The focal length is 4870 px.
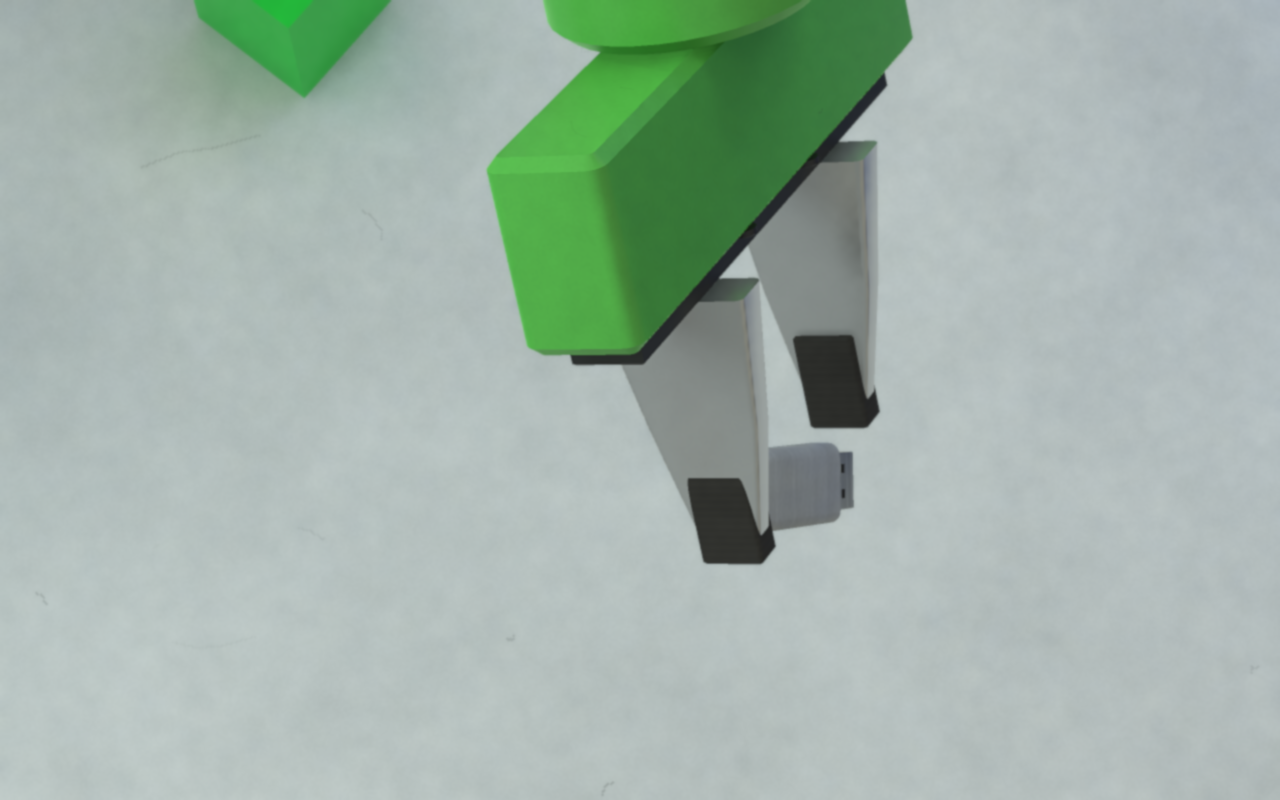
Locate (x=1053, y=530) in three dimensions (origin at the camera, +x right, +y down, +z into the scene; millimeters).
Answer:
(110, 35, 1294)

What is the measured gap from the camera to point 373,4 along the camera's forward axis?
1.334 m

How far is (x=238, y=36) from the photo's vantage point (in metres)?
1.331

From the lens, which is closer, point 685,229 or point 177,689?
point 685,229

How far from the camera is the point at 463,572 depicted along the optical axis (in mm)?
1293

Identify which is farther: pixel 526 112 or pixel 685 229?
pixel 526 112

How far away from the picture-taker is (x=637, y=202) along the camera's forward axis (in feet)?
2.980

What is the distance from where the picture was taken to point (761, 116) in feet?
3.147

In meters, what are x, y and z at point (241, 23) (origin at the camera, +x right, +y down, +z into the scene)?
(-0.108, -0.102, 1.318)

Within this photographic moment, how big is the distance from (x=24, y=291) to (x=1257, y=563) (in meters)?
0.340

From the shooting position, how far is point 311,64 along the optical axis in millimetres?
1323

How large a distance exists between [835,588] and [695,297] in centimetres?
35.7

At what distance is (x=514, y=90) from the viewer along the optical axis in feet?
4.383

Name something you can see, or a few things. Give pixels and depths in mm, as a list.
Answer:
- plug (808, 484): 999 mm

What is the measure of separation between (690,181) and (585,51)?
414 mm

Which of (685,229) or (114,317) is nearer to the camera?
(685,229)

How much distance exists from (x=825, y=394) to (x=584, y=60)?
334 millimetres

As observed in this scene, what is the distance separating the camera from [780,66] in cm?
96.8
